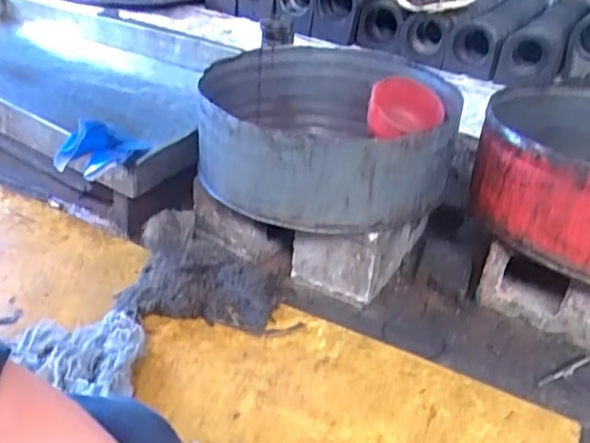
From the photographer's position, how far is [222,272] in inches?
48.32

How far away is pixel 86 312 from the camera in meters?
1.19

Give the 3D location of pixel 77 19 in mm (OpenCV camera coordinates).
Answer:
(-925, -861, 2482)

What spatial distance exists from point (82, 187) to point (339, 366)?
77.0 cm

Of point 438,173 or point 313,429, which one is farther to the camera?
point 438,173

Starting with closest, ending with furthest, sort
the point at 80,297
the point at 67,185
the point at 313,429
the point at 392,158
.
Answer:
the point at 313,429, the point at 392,158, the point at 80,297, the point at 67,185

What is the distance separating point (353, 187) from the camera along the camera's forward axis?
1.04 m

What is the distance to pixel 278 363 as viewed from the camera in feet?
3.46

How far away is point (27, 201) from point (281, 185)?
0.73 m

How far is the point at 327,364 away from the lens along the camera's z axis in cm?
105.9

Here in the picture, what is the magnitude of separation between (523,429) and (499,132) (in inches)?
20.46

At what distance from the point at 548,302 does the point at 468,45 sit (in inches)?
58.01

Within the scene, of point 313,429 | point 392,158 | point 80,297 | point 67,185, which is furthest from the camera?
point 67,185

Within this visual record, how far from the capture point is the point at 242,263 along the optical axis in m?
1.25

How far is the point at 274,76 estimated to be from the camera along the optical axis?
1485 millimetres

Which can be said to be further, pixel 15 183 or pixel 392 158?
pixel 15 183

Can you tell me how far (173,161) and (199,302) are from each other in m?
0.36

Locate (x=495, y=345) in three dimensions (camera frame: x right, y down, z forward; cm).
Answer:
(38.4, 23.7, 111.5)

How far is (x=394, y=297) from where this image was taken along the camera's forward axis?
121.5cm

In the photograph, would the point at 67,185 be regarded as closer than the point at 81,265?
No

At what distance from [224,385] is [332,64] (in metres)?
0.88

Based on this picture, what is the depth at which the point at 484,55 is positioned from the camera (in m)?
2.38

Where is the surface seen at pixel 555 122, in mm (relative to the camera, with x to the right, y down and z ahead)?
(575, -218, 1286)
